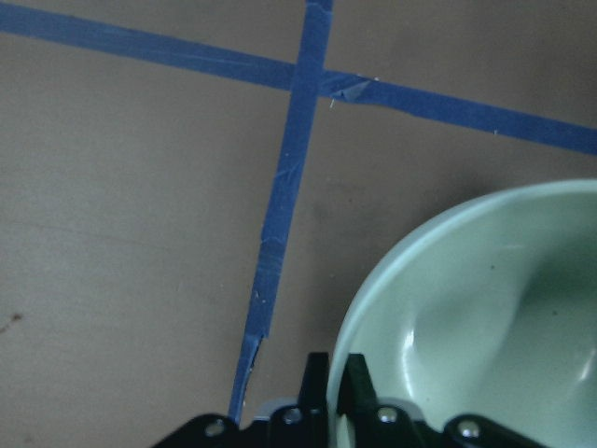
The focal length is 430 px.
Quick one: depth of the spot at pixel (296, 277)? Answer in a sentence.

The camera is 17.5 centimeters from the spot at pixel (296, 277).

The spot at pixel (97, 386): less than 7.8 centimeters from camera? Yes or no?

No.

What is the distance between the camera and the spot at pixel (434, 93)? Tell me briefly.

Depth: 16.7 centimeters.

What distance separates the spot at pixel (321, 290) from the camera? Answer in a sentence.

I'd estimate 17.6 centimeters.

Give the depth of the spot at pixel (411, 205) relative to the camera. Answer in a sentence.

The spot at pixel (411, 205) sits about 17.3 centimeters away.

